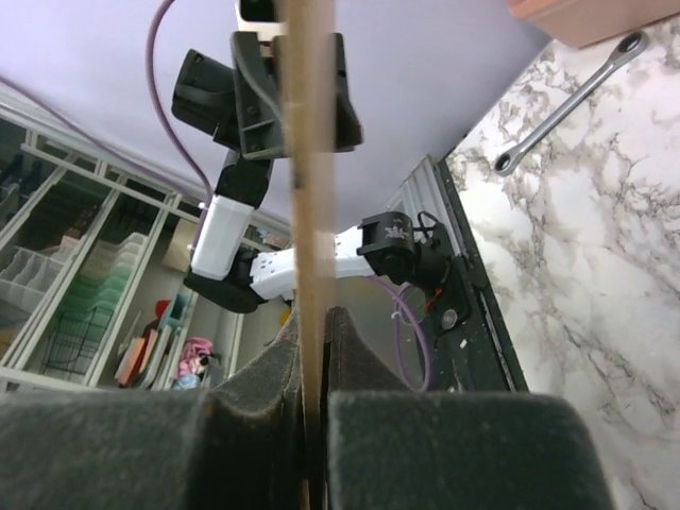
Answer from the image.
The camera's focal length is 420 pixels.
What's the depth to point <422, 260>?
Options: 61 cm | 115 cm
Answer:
61 cm
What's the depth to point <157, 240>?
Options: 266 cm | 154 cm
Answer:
266 cm
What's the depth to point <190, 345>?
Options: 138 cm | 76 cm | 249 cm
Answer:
249 cm
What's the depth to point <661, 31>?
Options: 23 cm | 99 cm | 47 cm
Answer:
47 cm
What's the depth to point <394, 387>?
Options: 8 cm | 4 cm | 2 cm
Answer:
8 cm
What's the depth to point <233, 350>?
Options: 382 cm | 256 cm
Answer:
256 cm
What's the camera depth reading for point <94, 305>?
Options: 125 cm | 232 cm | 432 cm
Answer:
232 cm
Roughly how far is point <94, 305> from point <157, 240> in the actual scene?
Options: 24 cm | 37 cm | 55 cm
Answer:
55 cm
